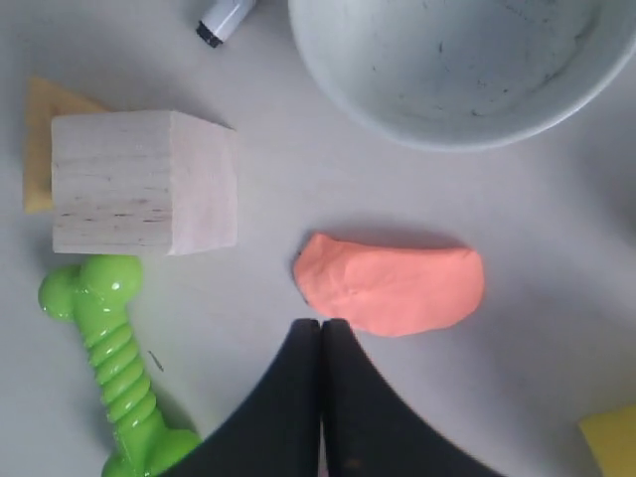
**Question:** Where in the image do you see a pale tabletop, and how far from the camera (in millimetres)? It may not be in the frame, in which case answer NOT_FOUND.
**Answer:** (267, 183), 256 millimeters

**Question:** Where in the image can you see a white ceramic bowl? It may not be in the frame, in which case answer NOT_FOUND.
**Answer:** (437, 119)

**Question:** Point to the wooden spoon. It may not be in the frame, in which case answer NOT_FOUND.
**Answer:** NOT_FOUND

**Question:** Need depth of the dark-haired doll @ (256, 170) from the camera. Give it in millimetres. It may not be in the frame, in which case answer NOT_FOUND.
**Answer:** NOT_FOUND

**Question:** In this picture, how far from the camera is pixel (452, 64) (millimetres)?
**Answer:** 226 millimeters.

